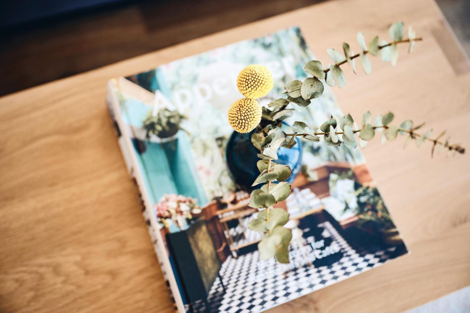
distance camera the flower stem near (402, 130)
In metres, please. A rough figure will do. Tell me briefly.
Answer: It's 0.34 m away.
distance camera the blue vase on magazine near (250, 158)
In metres, please. A rough figure will do. Tell me briefly.
Answer: It's 0.41 m away.
distance camera the green-gray leaf near (275, 169)
In metres, please. A rough figure will do. Tell me briefly.
Answer: It's 0.33 m away.
distance camera the round yellow flower head near (254, 81)
In metres, please. A rough figure will do. Tell me briefly.
Answer: It's 0.31 m away.
distance camera the surface at (364, 176)
In metres, please. A rough figure will do. Tell me briefly.
Answer: It's 0.51 m away.
